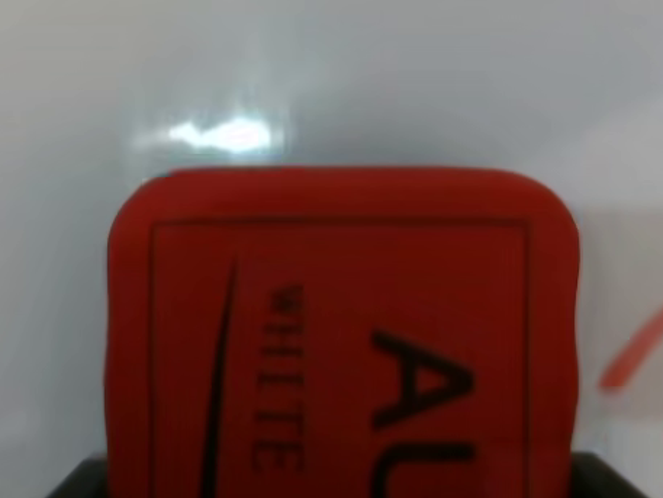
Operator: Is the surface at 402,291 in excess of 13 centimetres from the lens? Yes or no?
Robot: no
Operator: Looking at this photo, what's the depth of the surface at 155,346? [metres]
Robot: The range from the camera to the surface at 155,346 is 0.095 metres.
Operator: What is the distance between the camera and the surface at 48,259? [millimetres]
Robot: The surface at 48,259 lies at roughly 114 millimetres from the camera.
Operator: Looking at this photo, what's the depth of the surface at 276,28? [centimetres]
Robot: In camera coordinates, the surface at 276,28 has a depth of 11.6 centimetres.
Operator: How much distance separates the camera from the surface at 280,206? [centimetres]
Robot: In camera coordinates, the surface at 280,206 has a depth of 9.6 centimetres.
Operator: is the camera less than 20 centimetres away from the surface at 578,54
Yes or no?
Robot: yes
